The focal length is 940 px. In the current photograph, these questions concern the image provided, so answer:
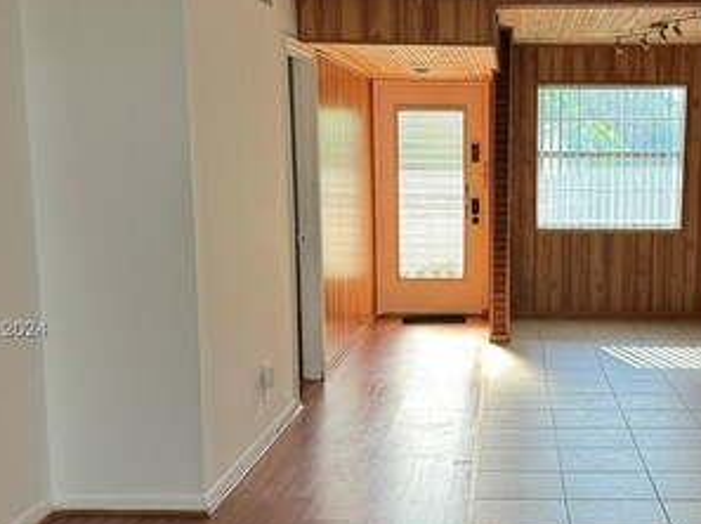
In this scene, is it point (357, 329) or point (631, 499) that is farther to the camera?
point (357, 329)

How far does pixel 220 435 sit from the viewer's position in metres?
4.11

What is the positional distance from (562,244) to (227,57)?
4.81 m

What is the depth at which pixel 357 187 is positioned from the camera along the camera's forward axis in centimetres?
788

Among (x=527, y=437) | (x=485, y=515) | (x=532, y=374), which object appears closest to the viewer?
(x=485, y=515)

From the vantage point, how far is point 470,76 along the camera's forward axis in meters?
7.88

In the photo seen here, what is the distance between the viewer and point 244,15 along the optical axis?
451cm

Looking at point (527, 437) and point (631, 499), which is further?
point (527, 437)

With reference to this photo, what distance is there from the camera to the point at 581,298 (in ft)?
27.6

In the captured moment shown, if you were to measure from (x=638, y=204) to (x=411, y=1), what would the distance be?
12.0ft

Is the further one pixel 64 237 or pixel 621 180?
pixel 621 180

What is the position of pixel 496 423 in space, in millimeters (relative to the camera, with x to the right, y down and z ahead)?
(805, 890, 5053)

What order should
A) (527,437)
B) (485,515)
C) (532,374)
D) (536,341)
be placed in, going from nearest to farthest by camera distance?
(485,515) → (527,437) → (532,374) → (536,341)

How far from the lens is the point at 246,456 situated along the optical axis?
4.45 meters

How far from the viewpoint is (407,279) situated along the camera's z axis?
344 inches

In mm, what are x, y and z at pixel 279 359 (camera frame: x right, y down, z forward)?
(-364, 531, 5123)

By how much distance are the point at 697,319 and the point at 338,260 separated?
11.2 feet

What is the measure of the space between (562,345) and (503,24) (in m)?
2.45

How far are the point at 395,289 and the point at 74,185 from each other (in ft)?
16.8

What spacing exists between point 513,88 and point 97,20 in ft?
16.8

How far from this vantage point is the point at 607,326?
26.0 feet

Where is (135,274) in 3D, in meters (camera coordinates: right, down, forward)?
(-0.82, 0.06, 3.86)

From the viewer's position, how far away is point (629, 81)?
808 centimetres
